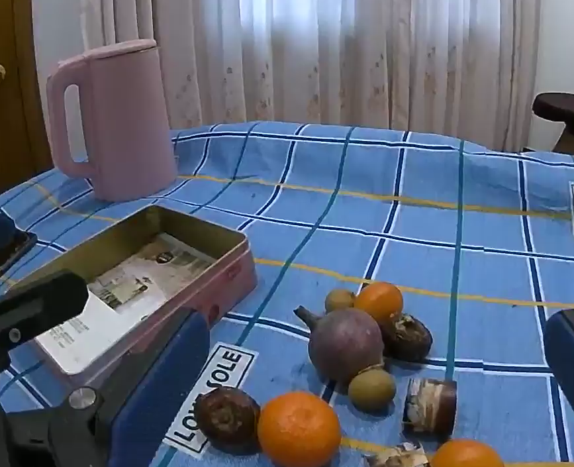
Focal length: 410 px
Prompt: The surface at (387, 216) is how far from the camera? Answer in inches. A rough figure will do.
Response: 18 in

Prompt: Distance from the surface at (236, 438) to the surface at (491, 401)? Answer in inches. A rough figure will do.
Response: 6 in

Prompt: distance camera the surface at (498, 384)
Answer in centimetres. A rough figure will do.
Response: 24 cm

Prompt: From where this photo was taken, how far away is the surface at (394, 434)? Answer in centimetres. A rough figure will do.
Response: 22 cm

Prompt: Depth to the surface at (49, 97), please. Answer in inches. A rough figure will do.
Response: 18 in

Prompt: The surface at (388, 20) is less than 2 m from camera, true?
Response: Yes

